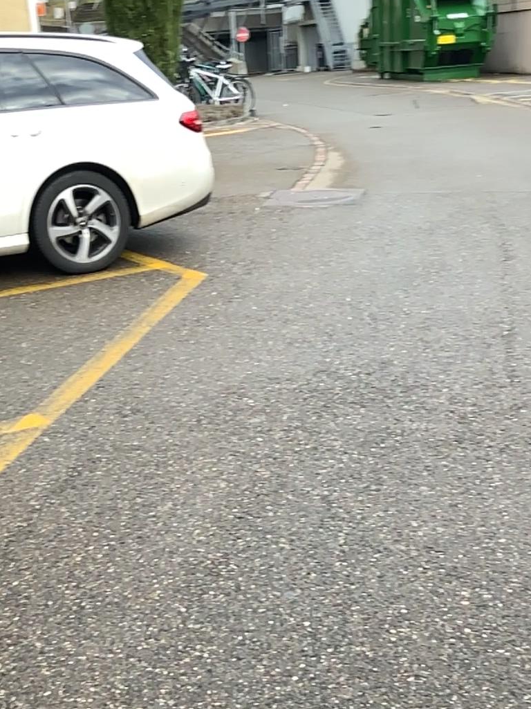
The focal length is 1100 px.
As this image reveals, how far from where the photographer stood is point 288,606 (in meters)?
3.10

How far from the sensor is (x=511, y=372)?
16.0 feet

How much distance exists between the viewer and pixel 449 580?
3201 mm

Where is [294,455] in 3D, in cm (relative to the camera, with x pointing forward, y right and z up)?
(417, 11, -38)

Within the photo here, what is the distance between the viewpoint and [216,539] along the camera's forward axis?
3527 mm

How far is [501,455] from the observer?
13.3 feet

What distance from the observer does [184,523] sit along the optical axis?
12.0ft

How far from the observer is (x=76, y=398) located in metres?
4.91

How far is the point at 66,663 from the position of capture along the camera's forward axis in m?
2.84

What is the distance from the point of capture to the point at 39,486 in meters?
3.97
